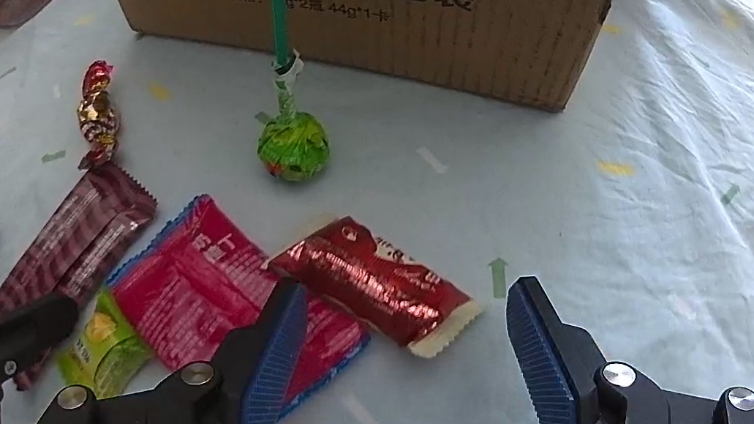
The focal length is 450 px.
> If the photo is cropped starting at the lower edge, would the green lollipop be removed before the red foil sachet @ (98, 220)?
no
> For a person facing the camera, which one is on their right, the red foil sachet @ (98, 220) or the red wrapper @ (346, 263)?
the red foil sachet
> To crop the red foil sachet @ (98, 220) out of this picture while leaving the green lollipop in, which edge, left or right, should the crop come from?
left
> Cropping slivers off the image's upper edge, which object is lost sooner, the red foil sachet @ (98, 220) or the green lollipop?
the green lollipop
